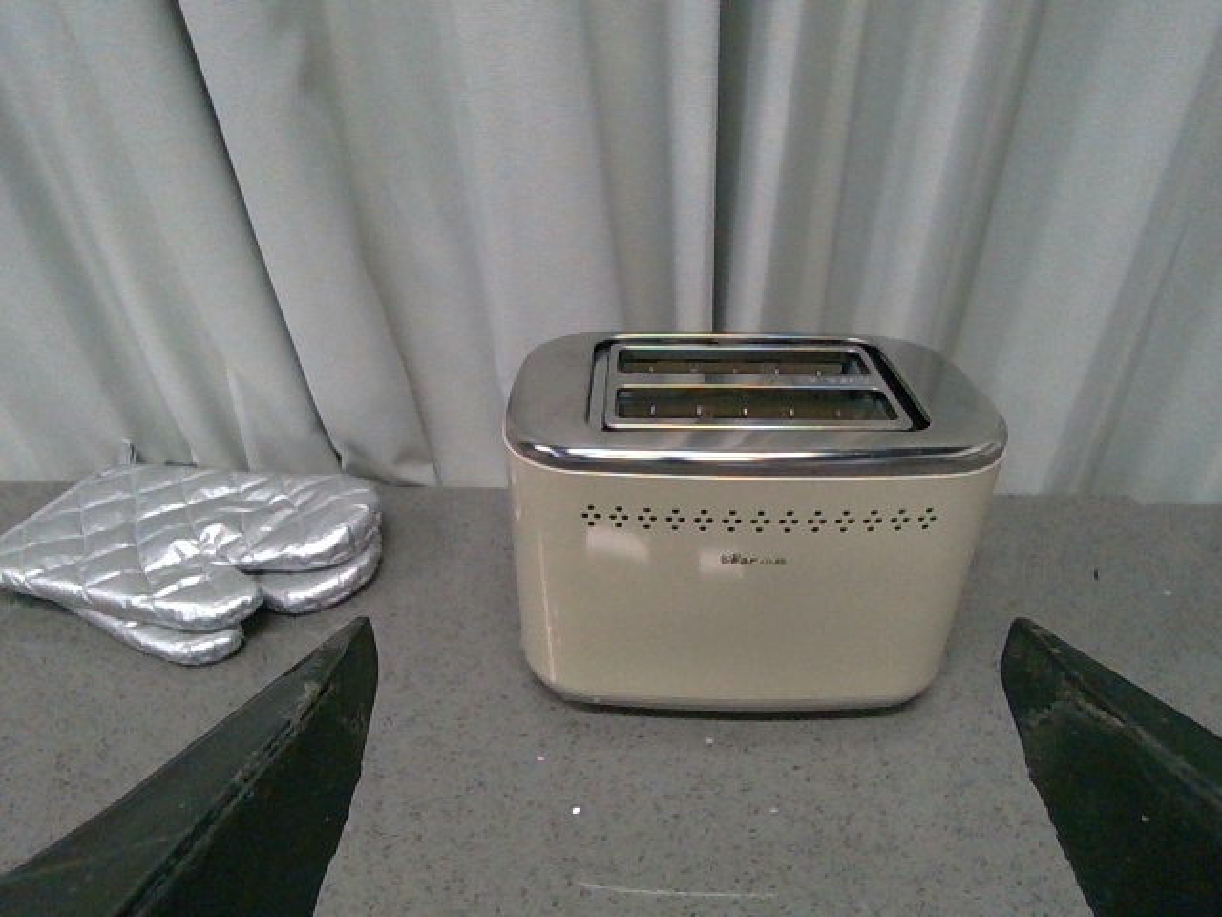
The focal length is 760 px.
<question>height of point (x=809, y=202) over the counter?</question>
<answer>0.229 meters.</answer>
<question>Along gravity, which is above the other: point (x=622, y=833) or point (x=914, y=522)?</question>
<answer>Point (x=914, y=522).</answer>
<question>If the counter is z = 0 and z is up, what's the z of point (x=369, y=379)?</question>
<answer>0.102 meters.</answer>
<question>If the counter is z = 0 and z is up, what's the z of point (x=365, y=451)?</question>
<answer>0.041 meters.</answer>
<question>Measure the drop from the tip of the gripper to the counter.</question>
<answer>0.278 meters.</answer>
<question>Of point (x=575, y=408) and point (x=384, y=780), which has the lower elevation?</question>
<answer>Point (x=384, y=780).</answer>
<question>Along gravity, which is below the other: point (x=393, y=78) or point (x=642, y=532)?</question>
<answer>Point (x=642, y=532).</answer>
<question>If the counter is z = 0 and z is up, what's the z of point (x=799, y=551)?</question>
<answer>0.126 meters.</answer>
